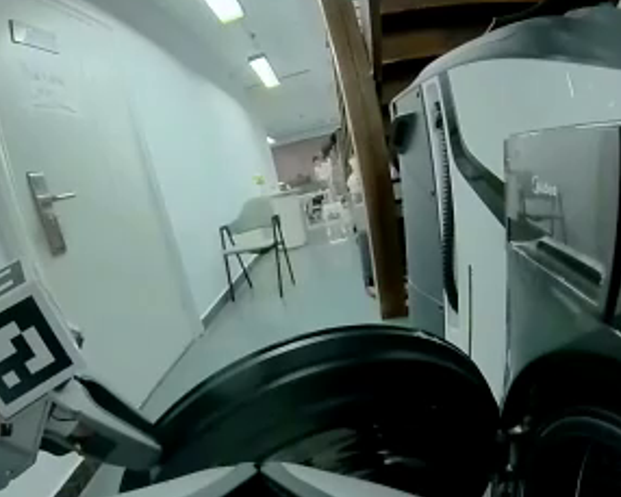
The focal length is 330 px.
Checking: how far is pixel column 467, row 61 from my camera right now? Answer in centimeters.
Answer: 59.8 centimeters
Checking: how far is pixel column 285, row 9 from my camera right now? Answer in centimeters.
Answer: 294.2 centimeters
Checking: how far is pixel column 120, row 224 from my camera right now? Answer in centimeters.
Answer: 151.4 centimeters
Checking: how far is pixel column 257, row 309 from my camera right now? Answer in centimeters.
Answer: 240.9 centimeters
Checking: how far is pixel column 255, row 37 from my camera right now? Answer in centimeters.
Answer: 335.3 centimeters
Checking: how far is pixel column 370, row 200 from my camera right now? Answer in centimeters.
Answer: 169.8 centimeters
